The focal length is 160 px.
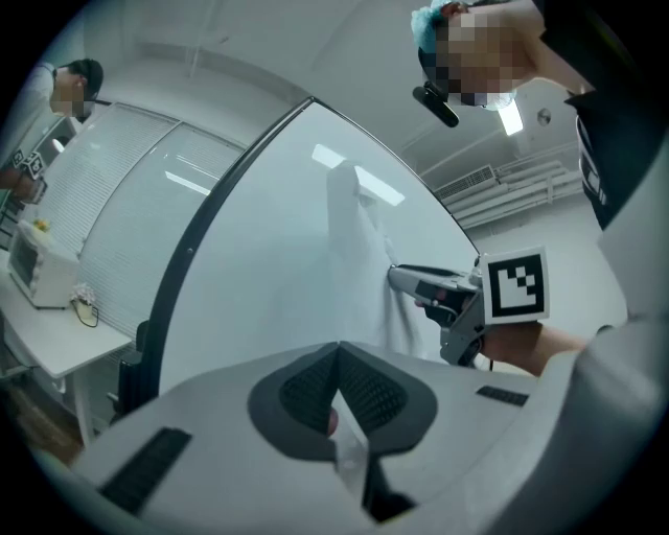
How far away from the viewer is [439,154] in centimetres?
156.1

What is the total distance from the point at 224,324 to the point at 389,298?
20.0 centimetres

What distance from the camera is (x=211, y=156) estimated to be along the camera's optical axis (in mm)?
901

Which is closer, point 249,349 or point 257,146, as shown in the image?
point 249,349

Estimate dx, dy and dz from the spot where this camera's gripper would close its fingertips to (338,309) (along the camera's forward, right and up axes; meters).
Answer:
(0.057, -0.005, 0.007)

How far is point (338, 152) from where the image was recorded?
9.90 inches

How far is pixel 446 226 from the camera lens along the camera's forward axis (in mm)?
458

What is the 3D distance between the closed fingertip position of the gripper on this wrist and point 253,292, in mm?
91

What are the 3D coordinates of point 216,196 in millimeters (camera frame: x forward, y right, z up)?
(131, -121, 72)

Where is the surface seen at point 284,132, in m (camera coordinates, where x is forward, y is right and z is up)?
(0.201, -0.081, 0.217)

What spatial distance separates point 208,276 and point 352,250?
16.1 cm

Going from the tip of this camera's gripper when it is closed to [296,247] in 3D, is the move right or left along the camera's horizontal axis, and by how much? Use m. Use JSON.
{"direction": "left", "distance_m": 0.050}

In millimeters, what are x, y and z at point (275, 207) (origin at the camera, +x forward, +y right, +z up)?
(164, -67, 67)

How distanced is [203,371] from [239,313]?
6.0 centimetres

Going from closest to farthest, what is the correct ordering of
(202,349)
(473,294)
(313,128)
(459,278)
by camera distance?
(202,349), (473,294), (459,278), (313,128)

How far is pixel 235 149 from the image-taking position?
103.2 centimetres

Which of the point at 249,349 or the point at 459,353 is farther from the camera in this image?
the point at 459,353

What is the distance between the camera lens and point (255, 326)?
126 mm

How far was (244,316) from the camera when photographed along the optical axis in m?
0.12

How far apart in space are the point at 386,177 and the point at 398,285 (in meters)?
0.25

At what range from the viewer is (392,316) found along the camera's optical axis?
8.25 inches

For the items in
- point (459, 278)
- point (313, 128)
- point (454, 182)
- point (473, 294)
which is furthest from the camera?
point (454, 182)

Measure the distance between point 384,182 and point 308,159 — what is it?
6.76 inches

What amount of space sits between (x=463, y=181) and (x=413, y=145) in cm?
77.3

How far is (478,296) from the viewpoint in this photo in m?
0.14

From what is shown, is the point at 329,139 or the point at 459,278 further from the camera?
the point at 329,139

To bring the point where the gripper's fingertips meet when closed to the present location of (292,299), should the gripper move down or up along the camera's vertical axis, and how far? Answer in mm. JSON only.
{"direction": "up", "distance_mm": 22}
